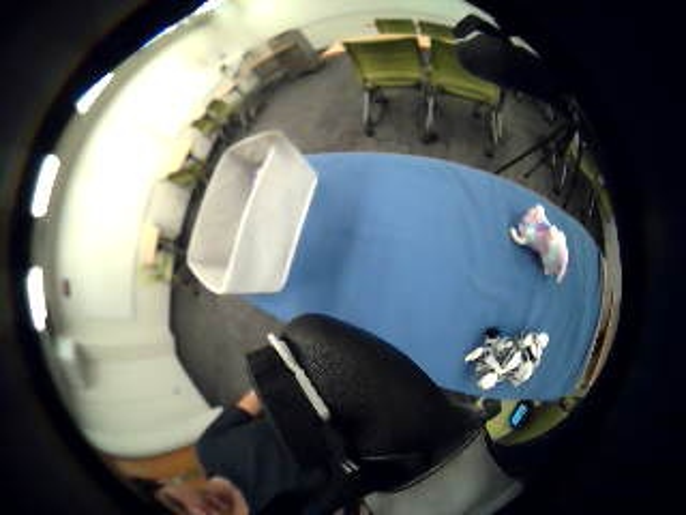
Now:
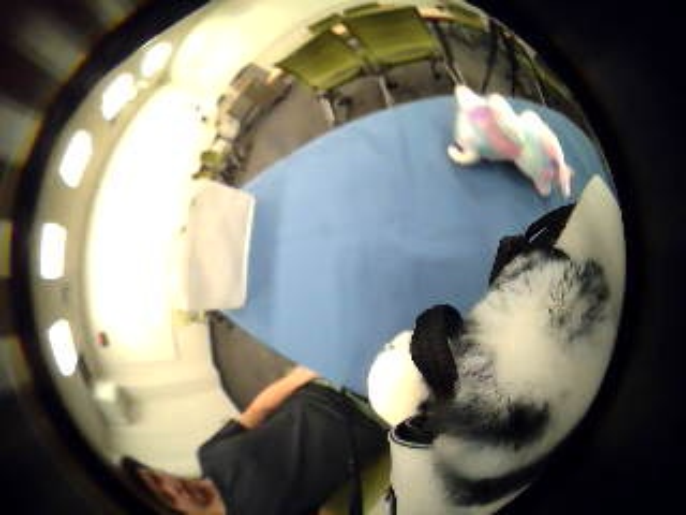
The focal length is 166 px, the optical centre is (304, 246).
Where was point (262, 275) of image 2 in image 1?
[320, 266]
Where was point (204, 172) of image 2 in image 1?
[205, 122]
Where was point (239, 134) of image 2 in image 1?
[253, 92]
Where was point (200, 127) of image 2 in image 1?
[217, 75]
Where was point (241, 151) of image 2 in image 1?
[252, 110]
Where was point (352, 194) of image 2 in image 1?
[443, 224]
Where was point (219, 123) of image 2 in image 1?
[237, 76]
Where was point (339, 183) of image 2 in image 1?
[433, 209]
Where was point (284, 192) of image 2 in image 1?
[367, 188]
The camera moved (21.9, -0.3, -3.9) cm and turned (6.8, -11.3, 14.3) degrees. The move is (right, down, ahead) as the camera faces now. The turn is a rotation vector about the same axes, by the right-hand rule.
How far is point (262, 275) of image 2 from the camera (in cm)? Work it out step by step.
Same point in image 1: (320, 266)
Lens distortion: small
With the camera's turn undone = (320, 266) rotated by (-6.8, 11.3, -14.3) degrees = (362, 278)
Shift in x = 362 - 262 = 100 px
Pixels from centre = 362 - 304 = 58 px
Depth = (focal length · move right - pixels from centre · move ahead) / shift = (166 · 21.9 - 58 · (-3.9)) / 100 = (3635.4 - (-226.2)) / 100 = 3861.6 / 100 = 38.6 cm
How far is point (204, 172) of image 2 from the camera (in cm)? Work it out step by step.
Same point in image 1: (205, 122)
Lens distortion: too large to triangulate
Depth ≈ 225.3 cm
